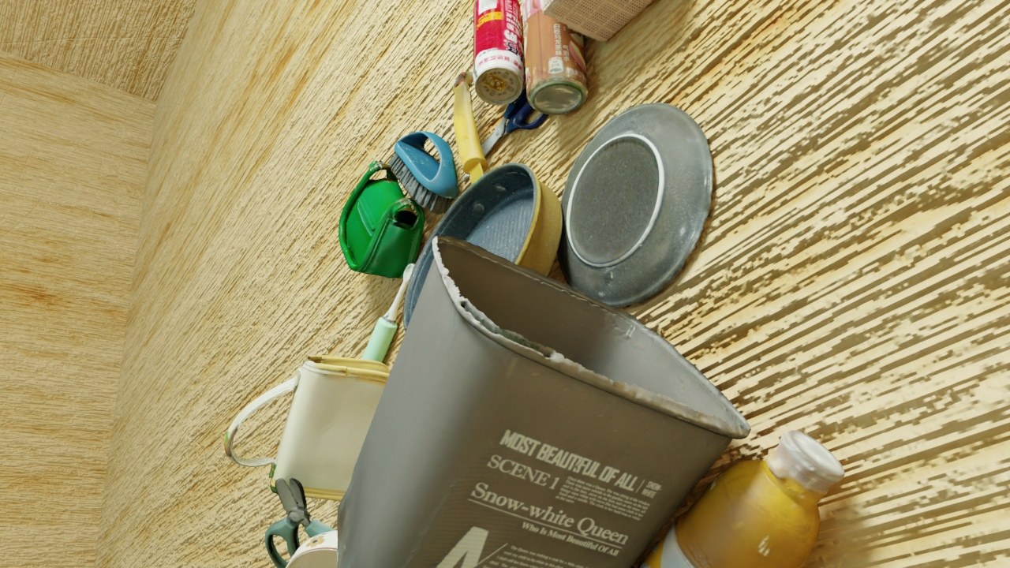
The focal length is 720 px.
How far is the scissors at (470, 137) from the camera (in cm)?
78.7
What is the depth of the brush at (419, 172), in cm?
86.0
